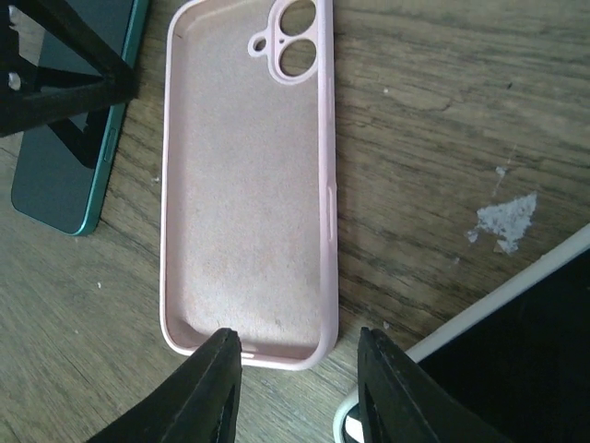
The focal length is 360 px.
Camera-to-case located at (247, 185) range?
A) 150 mm B) 213 mm
Answer:
A
what is distance of the point at (490, 305) to the camera
A) 619 mm B) 183 mm C) 337 mm D) 100 mm
Answer:
D
70 mm: is the point at (389, 31) farther than that from the camera?
A) No B) Yes
Answer:
B
Relative to the camera, is the point at (88, 51) farther off than the point at (453, 136)?
A) No B) Yes
Answer:
B
Find out if the point at (336, 401) is farther than 80 mm from the camera
A) No B) Yes
Answer:
B
Please report the distance between the lens and the point at (396, 172).
A) 40 mm B) 126 mm C) 71 mm D) 223 mm
Answer:
B
